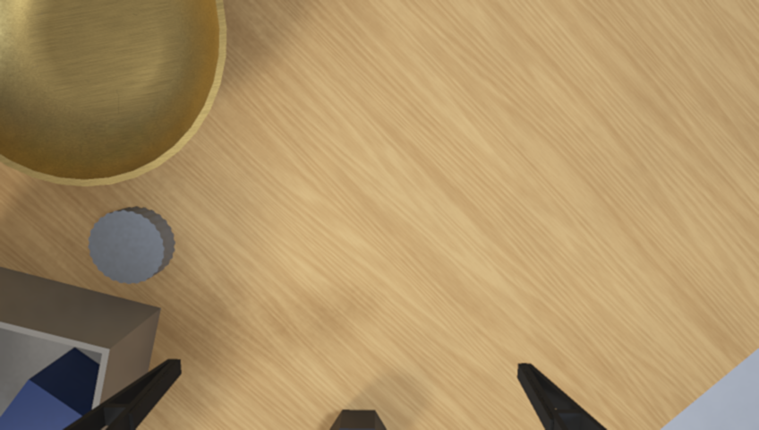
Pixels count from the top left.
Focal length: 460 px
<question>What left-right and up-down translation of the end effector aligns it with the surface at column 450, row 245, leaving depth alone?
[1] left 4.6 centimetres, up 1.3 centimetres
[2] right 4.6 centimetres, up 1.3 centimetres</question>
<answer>2</answer>
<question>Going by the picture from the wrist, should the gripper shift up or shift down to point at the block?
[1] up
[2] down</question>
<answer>2</answer>
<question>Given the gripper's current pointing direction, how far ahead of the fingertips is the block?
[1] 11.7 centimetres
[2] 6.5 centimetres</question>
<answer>2</answer>
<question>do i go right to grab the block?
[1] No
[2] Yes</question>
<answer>1</answer>
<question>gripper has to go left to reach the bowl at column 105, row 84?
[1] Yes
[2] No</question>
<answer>1</answer>
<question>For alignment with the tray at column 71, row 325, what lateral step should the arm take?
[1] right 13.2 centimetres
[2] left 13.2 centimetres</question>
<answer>2</answer>
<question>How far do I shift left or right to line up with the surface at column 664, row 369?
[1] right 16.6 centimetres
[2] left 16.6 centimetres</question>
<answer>1</answer>
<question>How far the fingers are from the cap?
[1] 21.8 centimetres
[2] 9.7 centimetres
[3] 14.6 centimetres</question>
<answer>3</answer>
